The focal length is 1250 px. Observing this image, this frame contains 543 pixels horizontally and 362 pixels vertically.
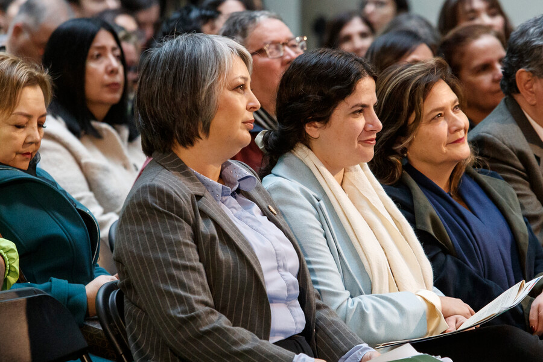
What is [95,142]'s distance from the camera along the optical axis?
6547 mm

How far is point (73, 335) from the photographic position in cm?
302

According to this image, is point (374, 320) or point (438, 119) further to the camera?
point (438, 119)

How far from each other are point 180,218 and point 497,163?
2762 mm

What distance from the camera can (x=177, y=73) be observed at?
328 centimetres

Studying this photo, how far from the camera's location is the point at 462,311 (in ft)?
12.8

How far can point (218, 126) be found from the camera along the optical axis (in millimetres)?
3371

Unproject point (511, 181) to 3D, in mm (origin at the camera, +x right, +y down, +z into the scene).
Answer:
(1033, 4, 5371)

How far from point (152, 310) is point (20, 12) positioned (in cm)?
498

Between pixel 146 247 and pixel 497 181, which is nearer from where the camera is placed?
pixel 146 247

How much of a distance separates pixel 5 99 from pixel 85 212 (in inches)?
22.0

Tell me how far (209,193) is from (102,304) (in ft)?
1.41

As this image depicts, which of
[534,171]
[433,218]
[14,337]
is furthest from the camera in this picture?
[534,171]

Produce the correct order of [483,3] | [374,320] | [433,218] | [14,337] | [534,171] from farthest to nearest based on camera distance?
[483,3]
[534,171]
[433,218]
[374,320]
[14,337]

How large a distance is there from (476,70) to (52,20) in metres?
2.58

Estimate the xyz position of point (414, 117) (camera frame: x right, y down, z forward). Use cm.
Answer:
(55, -24, 479)

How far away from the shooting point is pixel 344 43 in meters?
9.96

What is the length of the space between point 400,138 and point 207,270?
1922 mm

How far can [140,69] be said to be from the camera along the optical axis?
134 inches

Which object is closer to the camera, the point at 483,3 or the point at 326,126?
the point at 326,126

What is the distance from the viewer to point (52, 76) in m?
6.37

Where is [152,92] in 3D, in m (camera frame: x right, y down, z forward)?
(-0.32, -0.24, 3.31)

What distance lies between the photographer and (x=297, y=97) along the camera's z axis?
421cm
